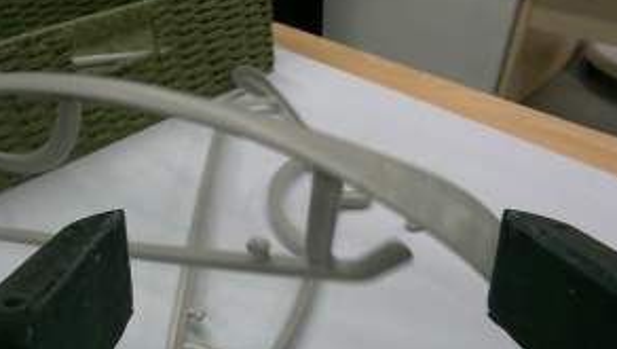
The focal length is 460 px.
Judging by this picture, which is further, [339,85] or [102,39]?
[339,85]

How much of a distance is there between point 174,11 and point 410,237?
30.5cm

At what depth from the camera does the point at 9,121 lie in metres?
0.369

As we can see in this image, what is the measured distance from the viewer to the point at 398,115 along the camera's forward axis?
47.7 centimetres

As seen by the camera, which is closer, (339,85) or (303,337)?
(303,337)

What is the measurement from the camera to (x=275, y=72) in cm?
56.0

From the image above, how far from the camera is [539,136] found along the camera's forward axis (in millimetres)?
478

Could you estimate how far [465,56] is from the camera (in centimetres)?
156.0

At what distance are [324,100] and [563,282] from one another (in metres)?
0.435

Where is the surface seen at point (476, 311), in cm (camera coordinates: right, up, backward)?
(10.5, -8.6, -29.2)

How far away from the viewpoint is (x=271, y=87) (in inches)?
19.18

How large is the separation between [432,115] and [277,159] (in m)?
0.166

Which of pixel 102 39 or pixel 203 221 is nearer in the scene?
pixel 203 221

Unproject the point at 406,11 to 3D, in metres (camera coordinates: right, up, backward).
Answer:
(0.325, 0.543, -1.610)

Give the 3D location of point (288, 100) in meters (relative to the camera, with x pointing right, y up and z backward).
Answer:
(-0.023, 0.080, -0.506)

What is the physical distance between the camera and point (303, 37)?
0.687m

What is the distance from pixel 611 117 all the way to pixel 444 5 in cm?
67.0

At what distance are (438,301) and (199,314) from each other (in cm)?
15.2

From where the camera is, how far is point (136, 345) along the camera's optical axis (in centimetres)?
26.9

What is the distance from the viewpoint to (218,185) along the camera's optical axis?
15.52 inches

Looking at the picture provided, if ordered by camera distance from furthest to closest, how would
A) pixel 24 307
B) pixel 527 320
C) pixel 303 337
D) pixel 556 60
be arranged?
pixel 556 60 → pixel 303 337 → pixel 527 320 → pixel 24 307

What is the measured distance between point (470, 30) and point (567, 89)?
1.716ft

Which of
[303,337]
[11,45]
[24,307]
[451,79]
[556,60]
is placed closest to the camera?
[24,307]
